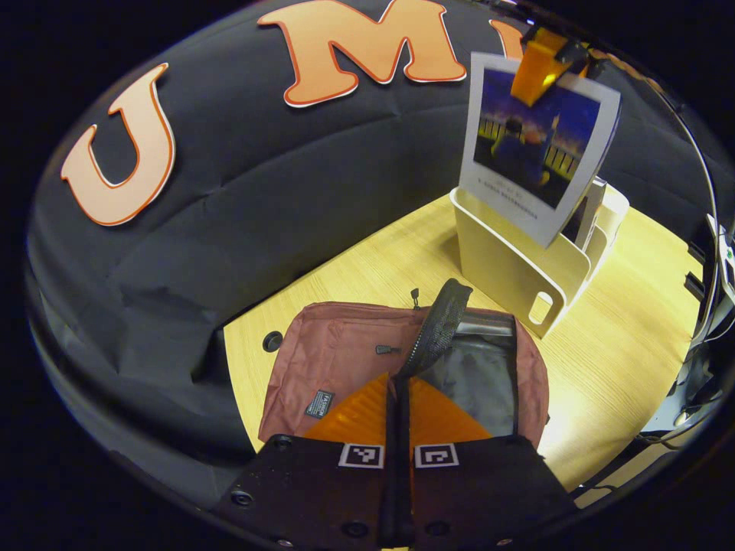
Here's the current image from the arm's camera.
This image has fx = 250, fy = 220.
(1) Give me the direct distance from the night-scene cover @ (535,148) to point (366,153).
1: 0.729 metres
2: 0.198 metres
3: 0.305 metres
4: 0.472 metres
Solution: 3
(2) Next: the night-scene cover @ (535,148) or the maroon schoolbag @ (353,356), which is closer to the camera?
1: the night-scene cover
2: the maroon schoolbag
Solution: 1
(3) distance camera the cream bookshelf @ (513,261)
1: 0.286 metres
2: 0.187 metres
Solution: 1
